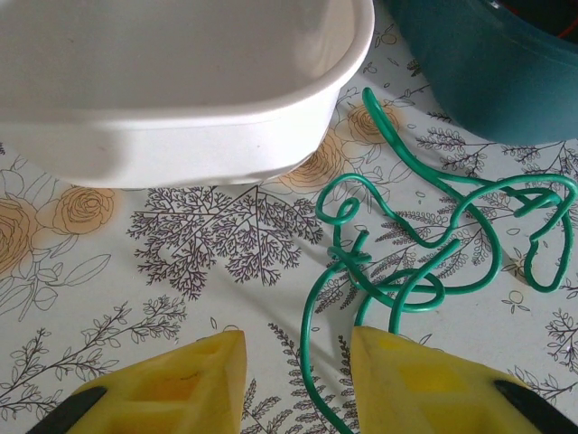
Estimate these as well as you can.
Determine whether the teal bin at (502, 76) is positioned to the right of the gripper in the frame. yes
How far apart are the jaw tips and the white plastic tub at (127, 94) in centimetres? 16.2 centimeters
Robot self-check: advance 20 centimeters in gripper direction; still short of the teal bin? no
For the hand to aim right at the teal bin, up or down according to its camera? up
